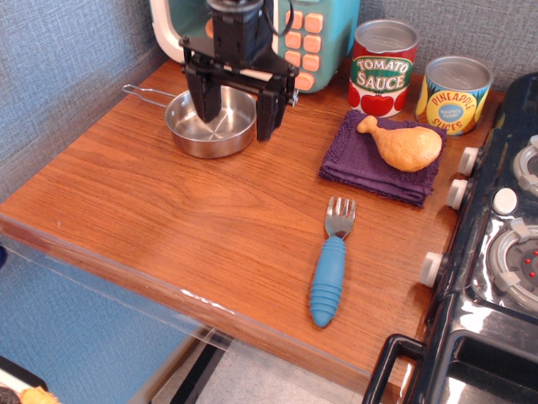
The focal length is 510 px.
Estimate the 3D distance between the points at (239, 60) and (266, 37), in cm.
3.3
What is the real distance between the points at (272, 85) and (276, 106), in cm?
1.6
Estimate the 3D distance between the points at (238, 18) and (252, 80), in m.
0.054
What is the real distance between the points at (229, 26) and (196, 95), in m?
0.073
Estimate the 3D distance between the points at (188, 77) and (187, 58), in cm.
1.6
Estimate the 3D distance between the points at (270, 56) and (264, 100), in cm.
3.4
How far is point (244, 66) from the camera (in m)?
0.384
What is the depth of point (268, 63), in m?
0.384
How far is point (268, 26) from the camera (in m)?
0.393
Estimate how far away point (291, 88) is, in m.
0.388
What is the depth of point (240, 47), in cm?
37.4
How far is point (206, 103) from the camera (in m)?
0.431
